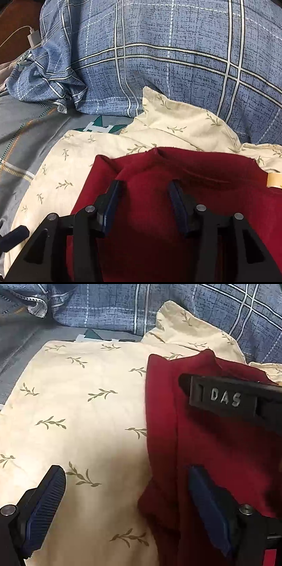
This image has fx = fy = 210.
In this image, the depth of the cream cloth at (68, 418) is roughly 15.5 cm.
From where the picture was taken, point (209, 345) is about 25.5 cm away.
Relative to the camera, point (19, 353) sits at a depth of 20.4 cm.
